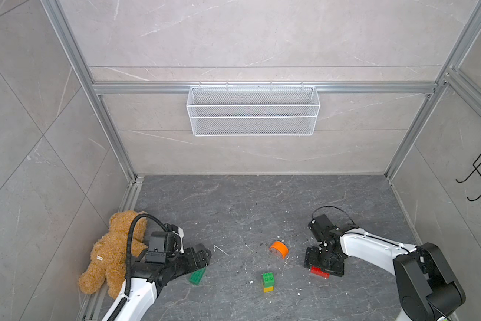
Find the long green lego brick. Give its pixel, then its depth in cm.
(195, 277), 90.8 cm
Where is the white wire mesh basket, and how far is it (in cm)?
(211, 115), 95.5 cm
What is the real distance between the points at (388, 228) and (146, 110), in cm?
103.3
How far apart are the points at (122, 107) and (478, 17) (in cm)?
116.8
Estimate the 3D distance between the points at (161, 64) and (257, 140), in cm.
44.9
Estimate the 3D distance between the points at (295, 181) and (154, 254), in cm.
74.8
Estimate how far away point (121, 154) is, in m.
1.145
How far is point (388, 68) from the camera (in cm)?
90.4
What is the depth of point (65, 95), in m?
0.824
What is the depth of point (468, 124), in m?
0.839
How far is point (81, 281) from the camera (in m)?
0.891
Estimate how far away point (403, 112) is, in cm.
104.5
